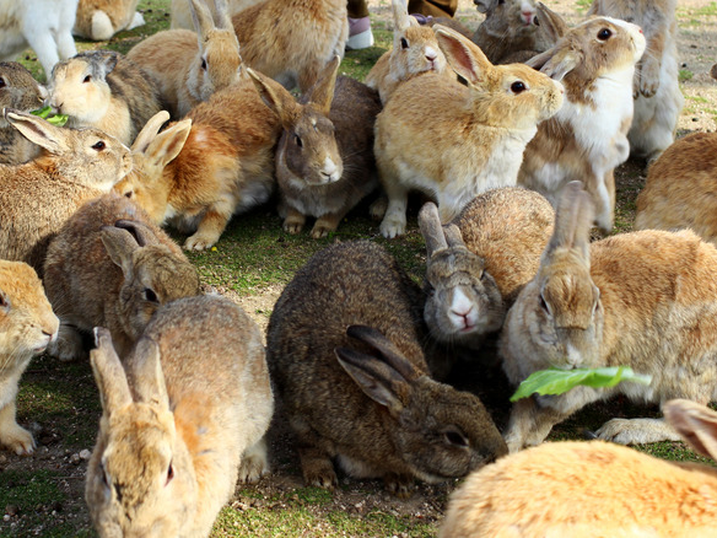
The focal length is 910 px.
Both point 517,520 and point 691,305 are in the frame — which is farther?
point 691,305

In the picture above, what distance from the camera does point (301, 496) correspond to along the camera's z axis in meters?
3.82

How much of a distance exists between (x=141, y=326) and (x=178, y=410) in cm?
91

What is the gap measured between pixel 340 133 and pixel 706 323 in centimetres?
288

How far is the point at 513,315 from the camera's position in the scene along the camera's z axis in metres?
4.09

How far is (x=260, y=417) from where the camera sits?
3.76m

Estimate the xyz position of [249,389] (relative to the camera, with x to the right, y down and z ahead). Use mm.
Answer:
(-447, 497, 3732)

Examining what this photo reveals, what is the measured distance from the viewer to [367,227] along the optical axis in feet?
20.2

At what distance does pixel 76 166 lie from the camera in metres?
5.24

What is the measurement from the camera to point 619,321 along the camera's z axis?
13.1 feet

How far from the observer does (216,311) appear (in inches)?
155

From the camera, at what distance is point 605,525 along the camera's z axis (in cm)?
267

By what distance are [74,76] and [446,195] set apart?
2708 mm

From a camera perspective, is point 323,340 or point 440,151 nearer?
point 323,340

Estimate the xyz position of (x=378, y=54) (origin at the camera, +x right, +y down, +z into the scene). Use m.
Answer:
(0.20, -2.15, 9.10)

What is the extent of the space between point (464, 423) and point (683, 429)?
88 cm

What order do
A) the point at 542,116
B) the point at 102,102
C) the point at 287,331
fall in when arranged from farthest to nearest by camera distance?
the point at 102,102
the point at 542,116
the point at 287,331

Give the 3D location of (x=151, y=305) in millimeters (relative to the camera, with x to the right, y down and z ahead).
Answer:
(-953, 167, 4186)

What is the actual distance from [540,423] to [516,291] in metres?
0.73

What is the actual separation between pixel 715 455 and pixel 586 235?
117cm

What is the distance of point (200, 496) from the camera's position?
3211 millimetres

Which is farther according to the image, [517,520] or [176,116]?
[176,116]

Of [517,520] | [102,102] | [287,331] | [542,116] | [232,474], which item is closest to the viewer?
[517,520]
